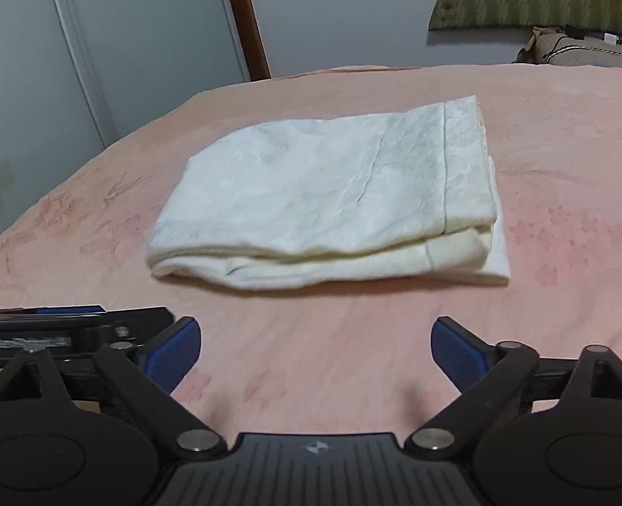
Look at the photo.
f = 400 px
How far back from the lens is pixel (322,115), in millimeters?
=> 576 mm.
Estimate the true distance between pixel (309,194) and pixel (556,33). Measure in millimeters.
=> 1228 mm.
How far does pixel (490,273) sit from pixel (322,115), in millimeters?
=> 421 mm.
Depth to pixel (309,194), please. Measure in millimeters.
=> 320 mm.
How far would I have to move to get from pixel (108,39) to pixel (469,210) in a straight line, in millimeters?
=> 1206 mm.
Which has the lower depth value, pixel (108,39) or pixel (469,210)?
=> Pixel (469,210).
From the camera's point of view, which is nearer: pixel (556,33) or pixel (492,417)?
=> Pixel (492,417).
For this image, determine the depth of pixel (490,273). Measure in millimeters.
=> 228 mm.
